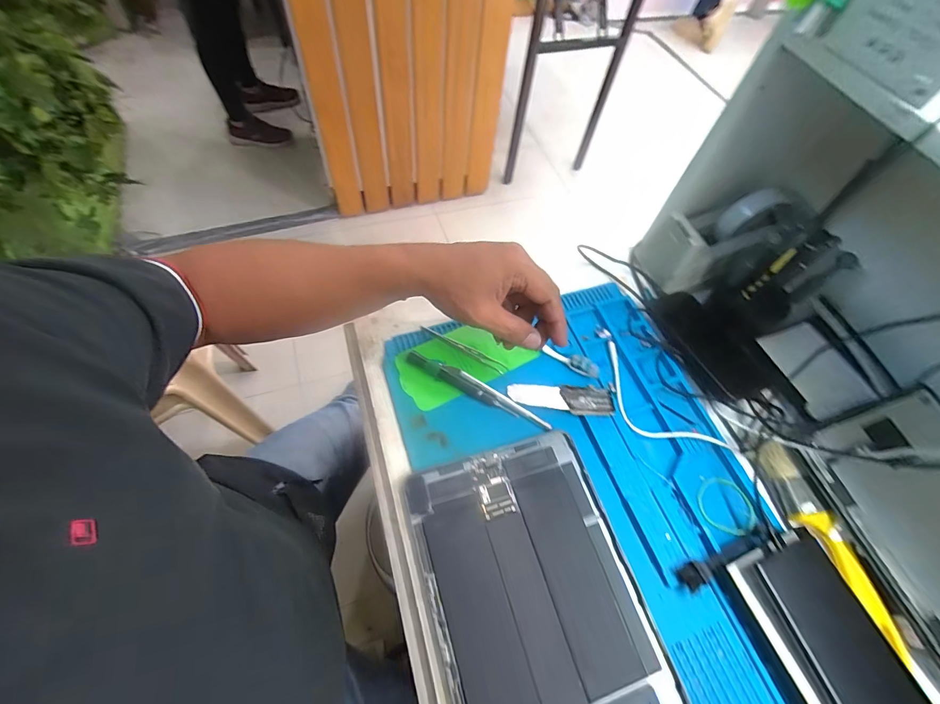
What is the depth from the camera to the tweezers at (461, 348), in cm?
46.0
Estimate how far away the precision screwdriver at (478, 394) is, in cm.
43.4
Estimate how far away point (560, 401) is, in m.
0.434
